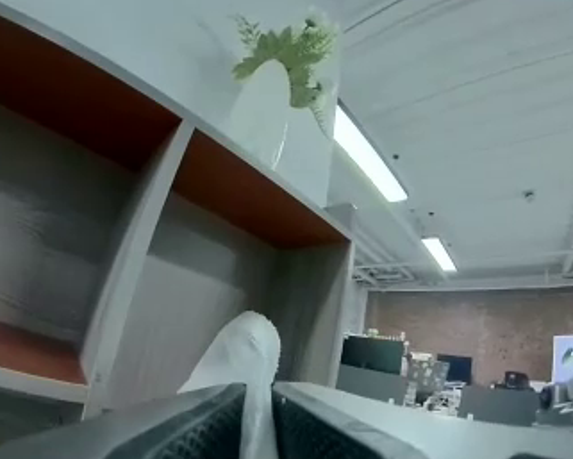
- how much farther point (415, 216) is than point (191, 302): 296 centimeters
- how much farther point (461, 172) is than point (59, 188): 217 centimeters
- how much farther point (384, 124) is than point (347, 49): 52 centimeters
- camera-to-point (341, 184) distance: 290 centimeters
- Euclidean distance point (341, 184) to point (461, 172): 120 centimeters
